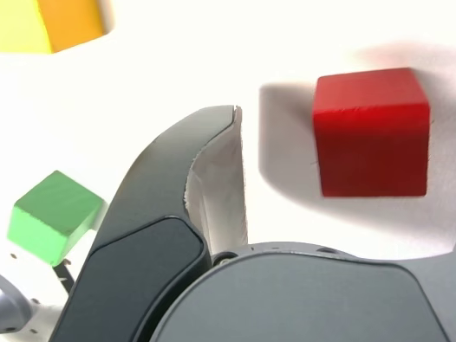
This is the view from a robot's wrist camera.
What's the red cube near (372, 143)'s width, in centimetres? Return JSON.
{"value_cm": 3.9}

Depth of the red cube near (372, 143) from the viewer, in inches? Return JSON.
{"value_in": 4.8}

